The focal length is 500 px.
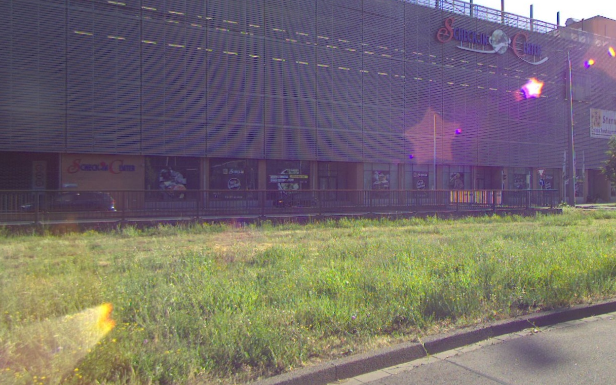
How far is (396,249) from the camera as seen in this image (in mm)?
9089

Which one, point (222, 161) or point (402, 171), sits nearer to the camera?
point (222, 161)

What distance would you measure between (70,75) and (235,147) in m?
14.0

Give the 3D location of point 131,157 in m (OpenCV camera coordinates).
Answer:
(-14.57, -2.79, 43.24)

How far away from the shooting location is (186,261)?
907 cm

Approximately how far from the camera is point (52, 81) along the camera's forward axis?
136ft

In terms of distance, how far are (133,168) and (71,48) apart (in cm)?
1007

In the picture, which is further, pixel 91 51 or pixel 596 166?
pixel 596 166

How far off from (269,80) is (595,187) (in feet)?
174

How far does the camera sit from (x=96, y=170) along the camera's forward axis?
42.2 meters

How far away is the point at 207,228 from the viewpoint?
679 inches

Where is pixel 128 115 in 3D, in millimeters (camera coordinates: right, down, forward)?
(-14590, -6084, 42640)

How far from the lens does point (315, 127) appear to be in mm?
49574

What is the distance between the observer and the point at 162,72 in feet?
143

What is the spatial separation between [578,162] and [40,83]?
64.6 metres

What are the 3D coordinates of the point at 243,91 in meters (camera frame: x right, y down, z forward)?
(-5.79, -8.98, 46.57)

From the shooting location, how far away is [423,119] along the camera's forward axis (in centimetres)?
5576

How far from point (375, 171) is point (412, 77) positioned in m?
11.1

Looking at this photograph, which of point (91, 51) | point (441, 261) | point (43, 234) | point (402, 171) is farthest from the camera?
point (402, 171)

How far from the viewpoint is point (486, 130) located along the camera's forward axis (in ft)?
196

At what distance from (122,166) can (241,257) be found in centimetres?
3614

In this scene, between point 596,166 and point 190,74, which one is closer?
point 190,74

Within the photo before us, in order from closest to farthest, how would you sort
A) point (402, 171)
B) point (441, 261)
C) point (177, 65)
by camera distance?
1. point (441, 261)
2. point (177, 65)
3. point (402, 171)
